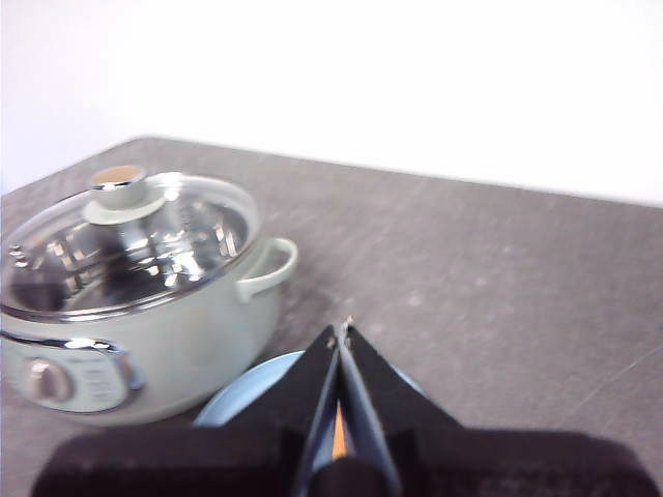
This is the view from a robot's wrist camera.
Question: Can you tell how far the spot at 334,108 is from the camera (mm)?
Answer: 845 mm

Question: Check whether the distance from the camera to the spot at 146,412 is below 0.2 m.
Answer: no

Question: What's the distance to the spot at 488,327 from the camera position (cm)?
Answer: 49.5 cm

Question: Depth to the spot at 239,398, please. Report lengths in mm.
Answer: 412 mm

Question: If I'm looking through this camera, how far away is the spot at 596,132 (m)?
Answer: 0.682 m

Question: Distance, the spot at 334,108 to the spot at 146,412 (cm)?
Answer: 62.3 cm

